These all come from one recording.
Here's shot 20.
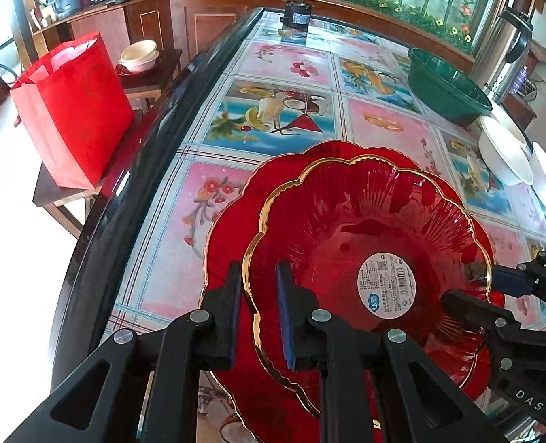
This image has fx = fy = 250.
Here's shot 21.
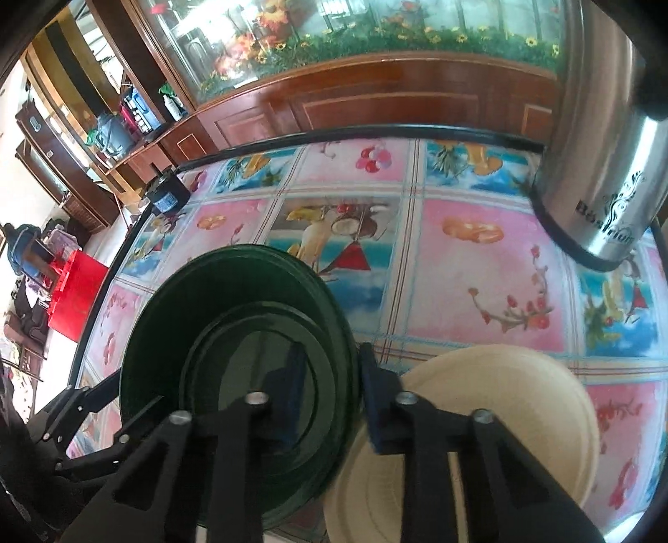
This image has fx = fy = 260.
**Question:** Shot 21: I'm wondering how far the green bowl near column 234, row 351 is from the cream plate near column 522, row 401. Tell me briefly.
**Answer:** Roughly 0.192m in a straight line.

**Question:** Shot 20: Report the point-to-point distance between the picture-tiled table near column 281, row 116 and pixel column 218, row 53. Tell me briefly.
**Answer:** Around 0.174m.

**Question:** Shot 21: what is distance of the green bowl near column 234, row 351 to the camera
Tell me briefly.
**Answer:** Depth: 0.183m.

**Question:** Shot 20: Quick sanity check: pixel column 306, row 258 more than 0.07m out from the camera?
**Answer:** yes

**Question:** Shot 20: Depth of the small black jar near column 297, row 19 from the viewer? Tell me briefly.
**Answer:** Around 0.392m.

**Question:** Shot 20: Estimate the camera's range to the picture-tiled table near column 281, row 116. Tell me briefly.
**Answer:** Approximately 0.240m.

